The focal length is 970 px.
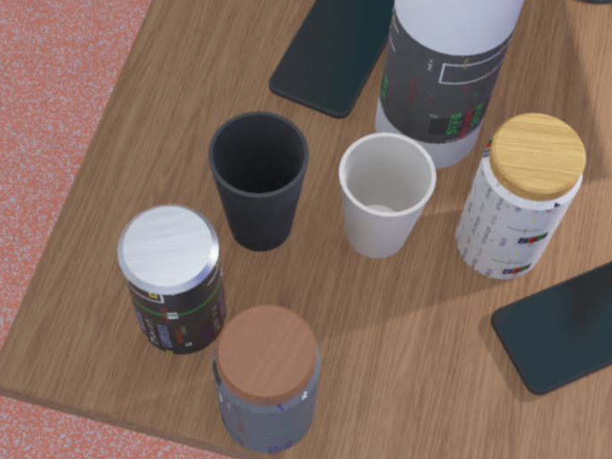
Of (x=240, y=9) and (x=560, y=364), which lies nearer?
(x=560, y=364)

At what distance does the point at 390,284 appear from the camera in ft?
2.487

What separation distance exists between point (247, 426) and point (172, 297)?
0.098 m

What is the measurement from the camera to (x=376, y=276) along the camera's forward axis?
761mm

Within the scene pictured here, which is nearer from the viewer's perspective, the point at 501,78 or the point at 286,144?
the point at 286,144

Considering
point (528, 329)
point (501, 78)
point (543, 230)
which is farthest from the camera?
point (501, 78)

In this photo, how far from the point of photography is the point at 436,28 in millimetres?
650

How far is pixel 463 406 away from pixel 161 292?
246 millimetres

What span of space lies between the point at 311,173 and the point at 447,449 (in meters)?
0.250

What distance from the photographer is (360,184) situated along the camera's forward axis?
0.753 metres

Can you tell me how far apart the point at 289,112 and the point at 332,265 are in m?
0.148

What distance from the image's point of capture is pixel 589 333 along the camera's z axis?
73.5 centimetres

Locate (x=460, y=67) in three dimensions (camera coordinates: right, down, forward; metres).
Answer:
(0.109, -0.114, 0.681)

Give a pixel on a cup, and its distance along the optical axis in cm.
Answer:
(385, 187), 76.5 cm

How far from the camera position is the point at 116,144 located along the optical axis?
0.809 m

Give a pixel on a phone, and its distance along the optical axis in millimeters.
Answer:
[584,321], 739 millimeters

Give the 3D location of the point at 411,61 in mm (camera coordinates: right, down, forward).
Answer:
(76, -121, 695)

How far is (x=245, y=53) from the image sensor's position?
0.856m

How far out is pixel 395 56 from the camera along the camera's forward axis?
0.713 metres
